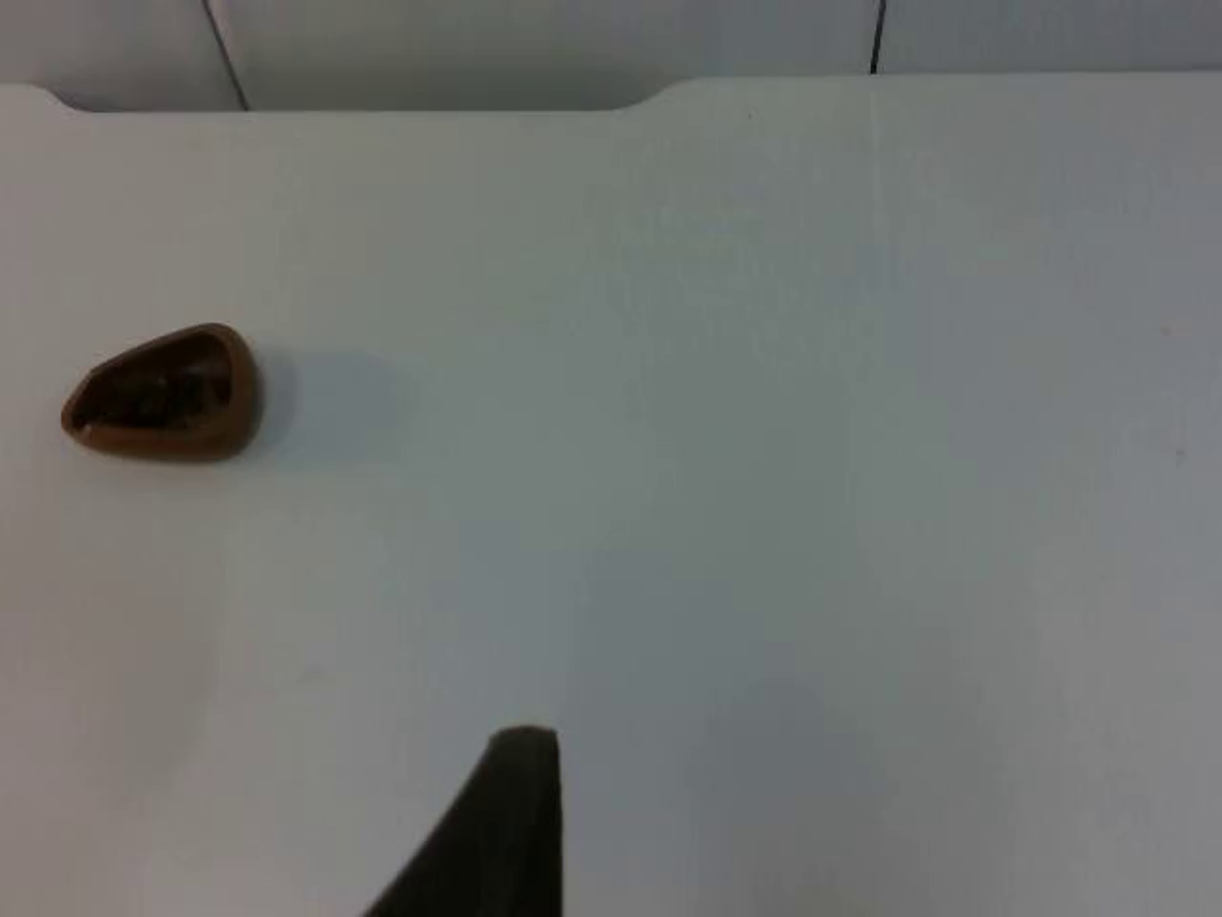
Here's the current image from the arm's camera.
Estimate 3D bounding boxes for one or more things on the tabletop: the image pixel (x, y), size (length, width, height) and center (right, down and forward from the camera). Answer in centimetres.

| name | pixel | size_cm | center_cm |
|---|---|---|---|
| brown ceramic bowl | [191, 392] | [9.1, 6.5, 3.1] | [-21.4, -2.7, 57.4] |

